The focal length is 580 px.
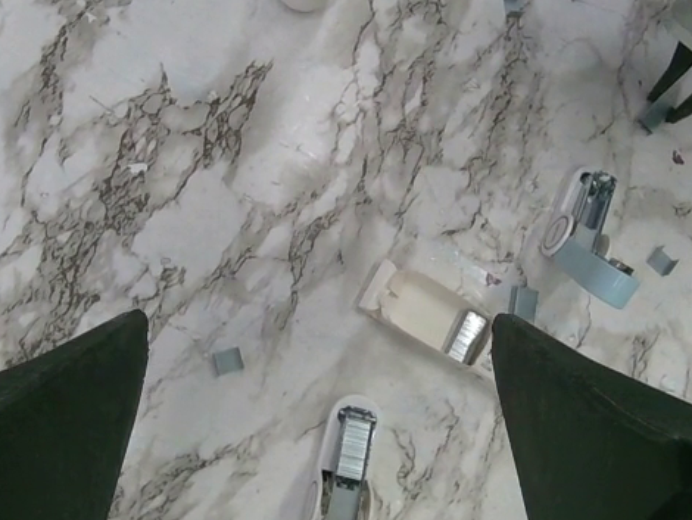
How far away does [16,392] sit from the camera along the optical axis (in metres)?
0.093

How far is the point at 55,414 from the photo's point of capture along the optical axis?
0.335 feet

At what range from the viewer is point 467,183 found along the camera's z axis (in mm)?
328

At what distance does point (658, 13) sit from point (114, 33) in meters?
0.342

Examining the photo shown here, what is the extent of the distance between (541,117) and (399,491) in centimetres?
22.8

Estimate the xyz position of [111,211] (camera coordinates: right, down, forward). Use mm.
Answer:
(-117, -24, 287)

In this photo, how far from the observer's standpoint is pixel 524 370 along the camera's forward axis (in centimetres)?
12.4

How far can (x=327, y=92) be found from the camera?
321 millimetres

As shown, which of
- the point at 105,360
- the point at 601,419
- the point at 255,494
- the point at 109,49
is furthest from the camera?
the point at 109,49

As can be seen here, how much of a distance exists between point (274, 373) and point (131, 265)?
0.088 m

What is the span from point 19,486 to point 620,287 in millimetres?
242

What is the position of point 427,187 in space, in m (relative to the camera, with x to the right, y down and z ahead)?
(0.046, -0.040, 0.323)

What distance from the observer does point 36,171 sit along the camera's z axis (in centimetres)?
28.3

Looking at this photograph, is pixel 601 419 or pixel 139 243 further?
pixel 139 243

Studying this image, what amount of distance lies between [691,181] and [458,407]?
0.687ft

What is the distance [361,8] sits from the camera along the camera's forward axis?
33.4 centimetres

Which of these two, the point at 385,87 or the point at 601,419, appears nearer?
the point at 601,419

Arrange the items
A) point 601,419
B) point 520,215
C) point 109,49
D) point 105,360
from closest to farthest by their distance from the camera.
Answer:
point 601,419 < point 105,360 < point 109,49 < point 520,215

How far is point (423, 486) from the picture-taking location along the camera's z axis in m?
0.293

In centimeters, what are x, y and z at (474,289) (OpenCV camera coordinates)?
(7.1, 1.6, 31.8)

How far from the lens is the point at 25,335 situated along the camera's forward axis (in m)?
0.269

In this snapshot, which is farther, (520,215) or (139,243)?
(520,215)

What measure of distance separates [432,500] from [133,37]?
0.942 ft
